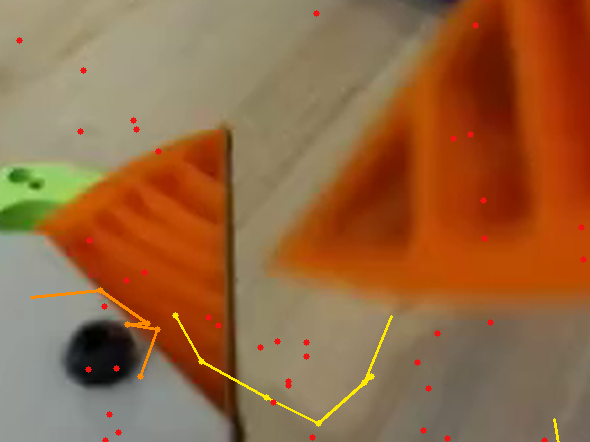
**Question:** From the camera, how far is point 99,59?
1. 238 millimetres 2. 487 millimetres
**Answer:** 2

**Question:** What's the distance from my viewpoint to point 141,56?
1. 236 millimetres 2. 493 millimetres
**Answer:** 2

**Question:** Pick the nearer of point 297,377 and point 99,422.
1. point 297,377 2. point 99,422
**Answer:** 2

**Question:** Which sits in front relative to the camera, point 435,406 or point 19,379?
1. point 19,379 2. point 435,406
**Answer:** 1

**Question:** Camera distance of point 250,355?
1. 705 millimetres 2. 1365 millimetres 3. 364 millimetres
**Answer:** 3

